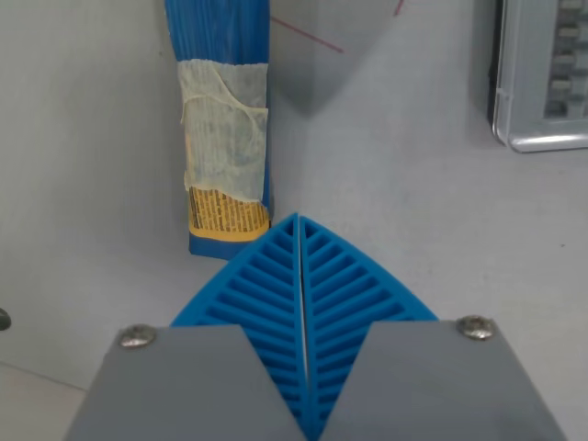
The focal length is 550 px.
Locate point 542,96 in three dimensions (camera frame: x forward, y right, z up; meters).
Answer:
(0.216, 0.095, 0.050)

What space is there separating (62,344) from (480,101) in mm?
248

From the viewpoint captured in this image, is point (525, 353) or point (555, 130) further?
point (525, 353)

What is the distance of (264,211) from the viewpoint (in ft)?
0.787

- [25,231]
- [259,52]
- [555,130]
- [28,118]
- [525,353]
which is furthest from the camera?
[525,353]

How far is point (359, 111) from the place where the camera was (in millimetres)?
238

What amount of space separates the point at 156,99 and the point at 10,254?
0.114 m

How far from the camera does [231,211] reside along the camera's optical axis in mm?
235

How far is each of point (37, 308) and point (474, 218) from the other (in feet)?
0.748

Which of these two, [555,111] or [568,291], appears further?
[568,291]

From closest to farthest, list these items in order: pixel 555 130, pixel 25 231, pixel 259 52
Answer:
pixel 259 52 < pixel 555 130 < pixel 25 231

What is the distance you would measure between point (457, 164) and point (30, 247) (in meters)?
0.209

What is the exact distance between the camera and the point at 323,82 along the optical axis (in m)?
0.232

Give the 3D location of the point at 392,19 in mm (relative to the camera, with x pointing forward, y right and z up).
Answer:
(219, 38, 81)

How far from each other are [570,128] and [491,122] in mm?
29

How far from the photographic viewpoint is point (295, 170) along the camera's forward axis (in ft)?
0.828

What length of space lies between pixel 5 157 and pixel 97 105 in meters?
0.052

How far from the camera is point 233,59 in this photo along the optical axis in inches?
7.70

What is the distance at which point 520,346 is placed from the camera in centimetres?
30.3

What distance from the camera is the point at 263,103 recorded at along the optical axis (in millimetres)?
210

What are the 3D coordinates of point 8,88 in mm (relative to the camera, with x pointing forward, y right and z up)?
(235, -121, 58)

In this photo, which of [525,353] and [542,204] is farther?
[525,353]

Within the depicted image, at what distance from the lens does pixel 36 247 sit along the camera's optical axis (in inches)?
10.85
